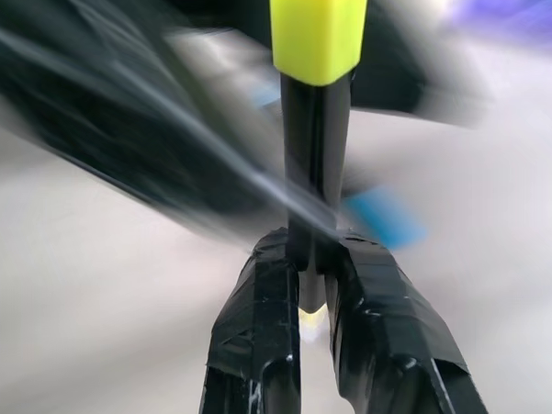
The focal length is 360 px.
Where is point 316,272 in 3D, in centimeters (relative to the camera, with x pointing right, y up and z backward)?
(1.0, -1.5, -8.5)

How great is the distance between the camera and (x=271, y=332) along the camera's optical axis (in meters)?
0.059

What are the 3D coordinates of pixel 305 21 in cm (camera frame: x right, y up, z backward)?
(0.4, 2.5, -5.0)

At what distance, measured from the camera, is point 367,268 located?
0.069 meters

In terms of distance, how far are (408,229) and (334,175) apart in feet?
0.430

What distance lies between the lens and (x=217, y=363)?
5.7 cm

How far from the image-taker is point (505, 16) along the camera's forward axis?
8.98 inches

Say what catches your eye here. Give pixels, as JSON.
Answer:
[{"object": "slim yellow-capped marker pen", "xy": [316, 129]}]

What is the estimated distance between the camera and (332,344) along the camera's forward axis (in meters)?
0.074

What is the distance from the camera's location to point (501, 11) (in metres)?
0.228

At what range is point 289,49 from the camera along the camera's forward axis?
0.053m

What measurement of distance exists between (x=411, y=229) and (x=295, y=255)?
121mm

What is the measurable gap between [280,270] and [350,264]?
14mm

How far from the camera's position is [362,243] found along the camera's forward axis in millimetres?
79
